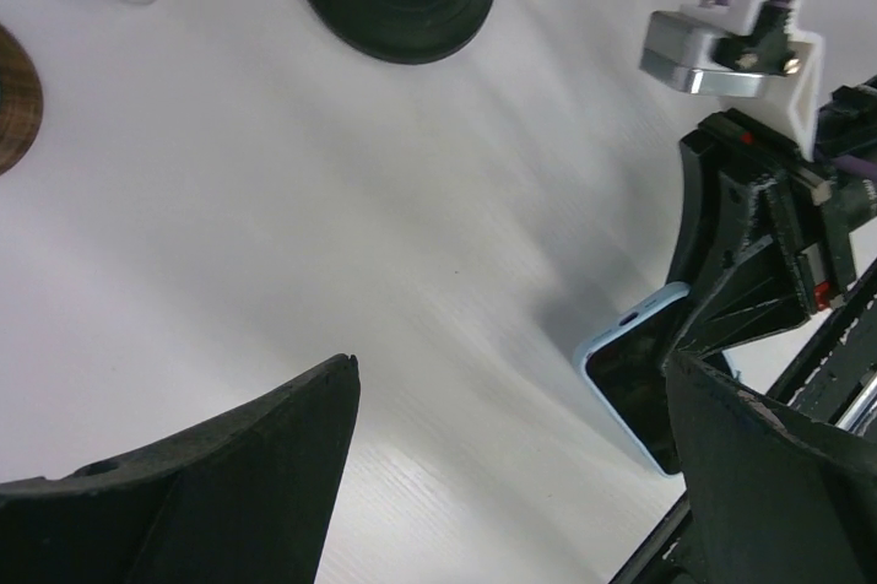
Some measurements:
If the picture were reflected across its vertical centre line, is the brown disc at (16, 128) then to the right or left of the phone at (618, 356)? Right
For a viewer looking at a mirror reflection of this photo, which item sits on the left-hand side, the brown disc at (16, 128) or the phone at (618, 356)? The phone
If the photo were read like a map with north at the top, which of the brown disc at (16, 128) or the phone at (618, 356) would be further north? The brown disc
